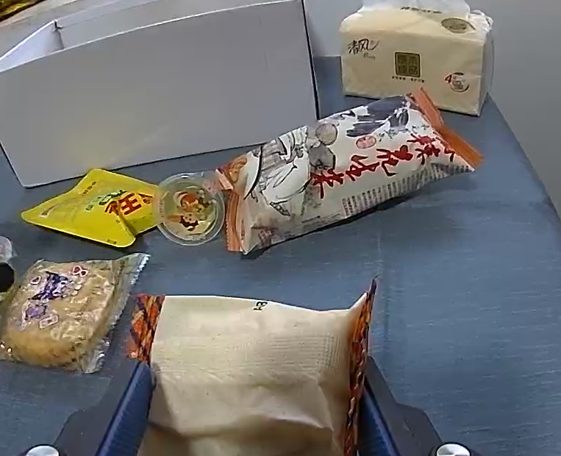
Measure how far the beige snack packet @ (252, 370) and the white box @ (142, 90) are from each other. 28.8 centimetres
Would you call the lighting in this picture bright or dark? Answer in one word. Bright
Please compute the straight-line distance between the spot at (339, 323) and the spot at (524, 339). 14.6 centimetres
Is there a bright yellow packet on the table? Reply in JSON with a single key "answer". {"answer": "yes"}
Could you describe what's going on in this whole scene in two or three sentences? Several packaged items are spread over a blue-grey tabletop, including a few wrapped packets and a small round clear container. A white box and a pack of tissues stand towards the back. In the foreground, a beige packet with patterned ends sits between the two dark jaws of a gripper.
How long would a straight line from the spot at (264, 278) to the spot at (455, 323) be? 11.0 centimetres
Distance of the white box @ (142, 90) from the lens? 33.7 centimetres
